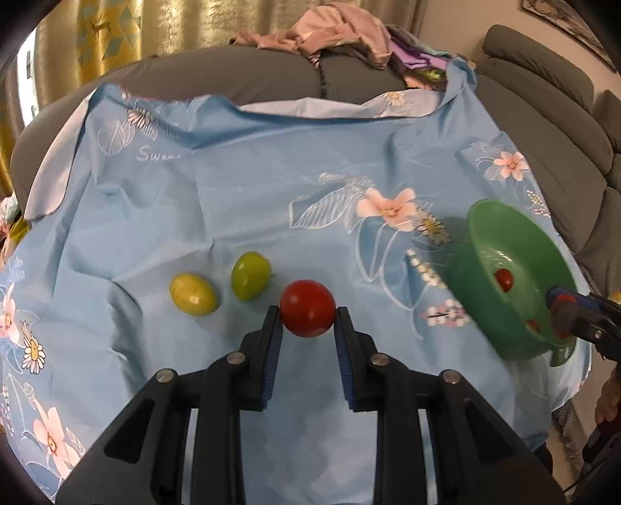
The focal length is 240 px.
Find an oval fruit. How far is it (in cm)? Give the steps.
Location: (251, 274)
Opposite edges: (236, 296), (262, 256)
Size in the image = √((262 − 236)² + (296 − 256)²) = 48 px
Real size ≈ 4.1 cm
Depth = focal length × real size / size in the image = 240 × 4.1 / 48 = 20.5 cm
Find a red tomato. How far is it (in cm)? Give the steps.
Location: (307, 304)
Opposite edges: (307, 279), (307, 336)
Size in the image = 336 − 279 = 57 px
Real size ≈ 2.8 cm
Depth = focal length × real size / size in the image = 240 × 2.8 / 57 = 11.8 cm
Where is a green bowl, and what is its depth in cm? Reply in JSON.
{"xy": [501, 237], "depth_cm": 25.7}
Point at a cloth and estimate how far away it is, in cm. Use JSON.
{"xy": [169, 188], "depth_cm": 24.9}
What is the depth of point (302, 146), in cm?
40.0
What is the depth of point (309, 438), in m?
0.14
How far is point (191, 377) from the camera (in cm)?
7.1
